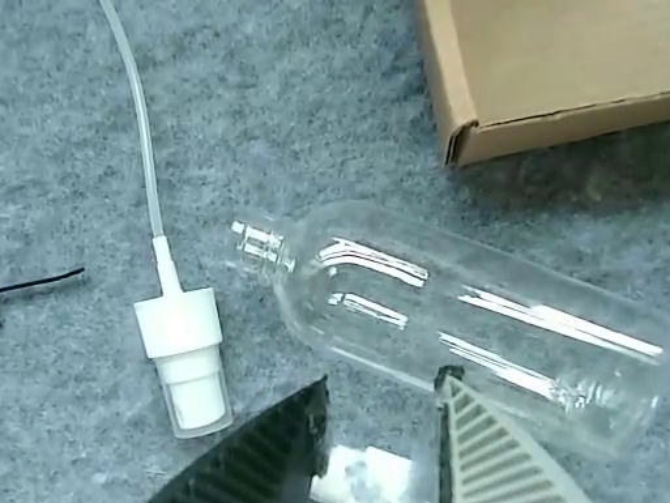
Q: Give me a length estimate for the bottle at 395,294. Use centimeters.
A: 13.2
